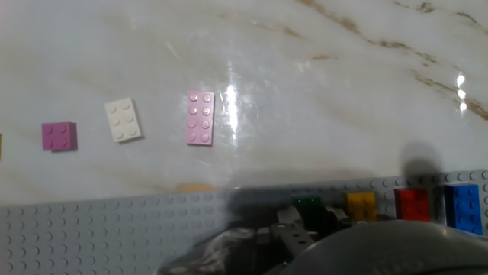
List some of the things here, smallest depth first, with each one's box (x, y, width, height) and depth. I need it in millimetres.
1. pink lego brick: [42, 122, 36, 29]; 204 mm
2. white lego brick: [105, 98, 38, 44]; 206 mm
3. yellow lego brick: [344, 192, 33, 30]; 207 mm
4. gray lego baseplate: [0, 170, 488, 105]; 208 mm
5. pink lego brick: [185, 91, 29, 55]; 209 mm
6. red lego brick: [394, 189, 36, 33]; 211 mm
7. blue lego brick: [444, 184, 39, 51]; 212 mm

